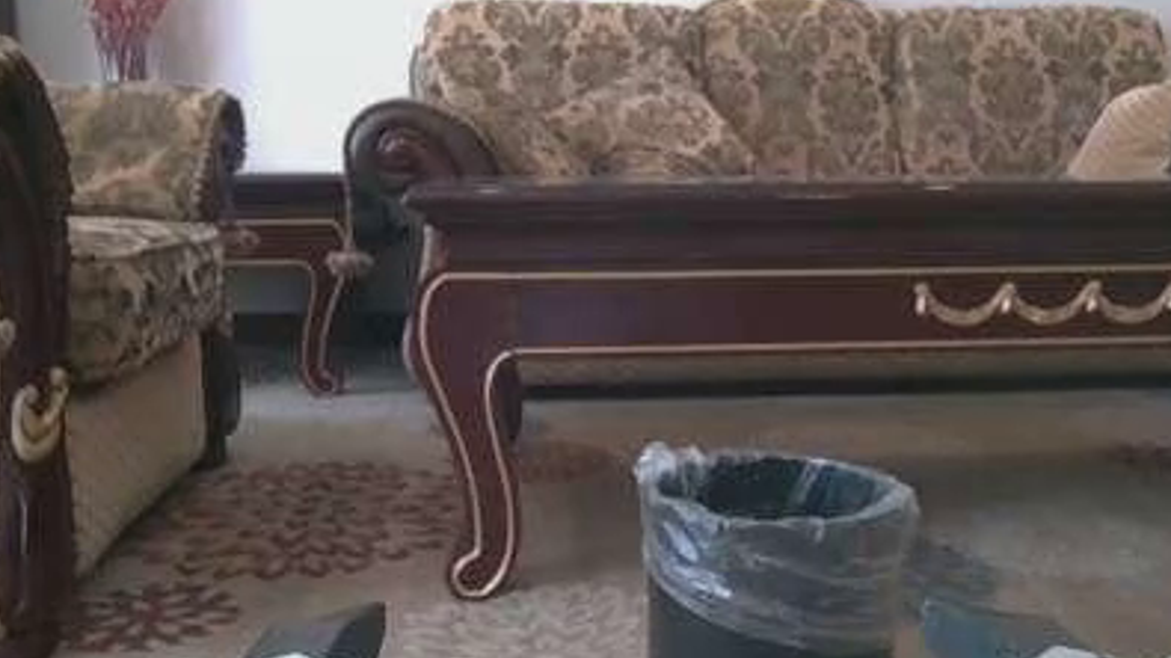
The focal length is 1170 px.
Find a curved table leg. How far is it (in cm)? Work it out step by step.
Position in the image: (458, 342)
Opposite edges: (449, 289), (502, 587)
Size in pixels = √((502 - 449)² + (587 - 289)²) = 303 px
Physical size ≈ 37.9 cm
Depth = focal length · physical size / size in pixels = 1170 · 37.9 / 303 = 146.3 cm
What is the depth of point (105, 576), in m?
1.531
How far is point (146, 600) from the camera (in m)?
1.452
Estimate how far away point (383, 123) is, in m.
2.443
